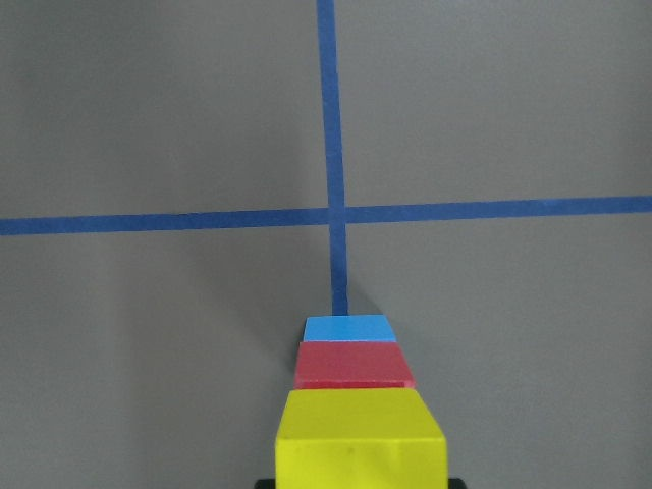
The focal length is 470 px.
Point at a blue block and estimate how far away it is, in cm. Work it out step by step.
Position in the image: (324, 328)
Opposite edges: (306, 327), (391, 328)
Size in pixels = √((391 − 306)² + (328 − 327)²) = 85 px
Physical size ≈ 4.8 cm
Depth = focal length × physical size / size in pixels = 470 × 4.8 / 85 = 26.5 cm
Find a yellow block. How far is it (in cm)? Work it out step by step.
Position in the image: (342, 438)
Opposite edges: (276, 438), (444, 438)
Size in pixels = 444 − 276 = 168 px
Physical size ≈ 5.2 cm
Depth = focal length × physical size / size in pixels = 470 × 5.2 / 168 = 14.5 cm
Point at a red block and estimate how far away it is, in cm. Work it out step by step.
Position in the image: (327, 364)
Opposite edges: (296, 365), (406, 365)
Size in pixels = 406 − 296 = 110 px
Physical size ≈ 4.9 cm
Depth = focal length × physical size / size in pixels = 470 × 4.9 / 110 = 20.9 cm
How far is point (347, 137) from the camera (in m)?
0.28
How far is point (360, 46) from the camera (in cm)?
27.3
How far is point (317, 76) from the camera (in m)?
0.28
